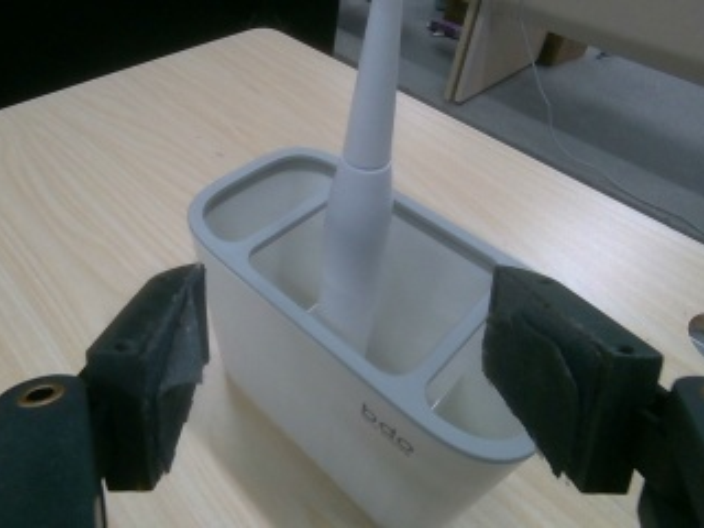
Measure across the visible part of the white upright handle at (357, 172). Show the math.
Actual size ≈ 1.7 cm
Endpoints: (338, 169), (390, 178)
Size in the image = √((390 − 338)² + (178 − 169)²) = 53 px
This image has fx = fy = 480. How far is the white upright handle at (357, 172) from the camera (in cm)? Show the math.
Depth = focal length × actual size ÷ size in the image = 480 × 1.7 ÷ 53 = 15.4 cm
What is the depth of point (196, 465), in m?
0.233
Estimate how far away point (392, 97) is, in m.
0.140
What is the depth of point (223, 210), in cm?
20.1
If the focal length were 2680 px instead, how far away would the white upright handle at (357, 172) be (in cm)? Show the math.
Depth = focal length × actual size ÷ size in the image = 2680 × 1.7 ÷ 53 = 86.0 cm
